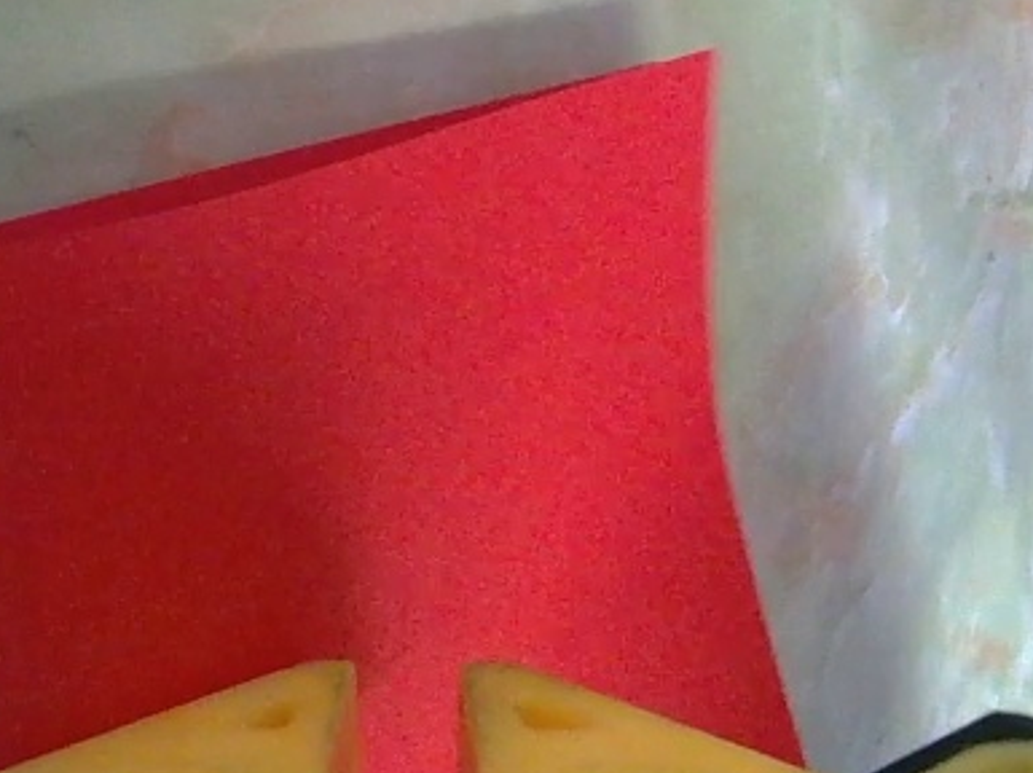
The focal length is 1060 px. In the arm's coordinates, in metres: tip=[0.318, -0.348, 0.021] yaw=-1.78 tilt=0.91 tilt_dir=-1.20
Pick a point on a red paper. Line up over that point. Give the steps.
Red paper: at (366, 398)
Going straight down, the gripper lands at: (366, 634)
Error right in the picture ≈ -0.002 m
Error up in the picture ≈ 0.023 m
Picture right, in the arm's axes = (cos(yaw), sin(yaw)) = (cos(-1.78), sin(-1.78)) = (-0.208, -0.978)
Picture up, in the arm's axes = (-sin(yaw), cos(yaw)) = (0.978, -0.208)
Move = error right × picture right + error up × picture up = -0.002 × (-0.208, -0.978) + 0.023 × (0.978, -0.208) = (0.023, -0.003) m
Target = tip + move = (0.318, -0.348) + (0.023, -0.003) = (0.341, -0.351) m
Distance to move = √(0.023² + (-0.003)²) = 0.023 m
Lined up already (within 0.02 m)? 0.023 ≥ 0.02, so no
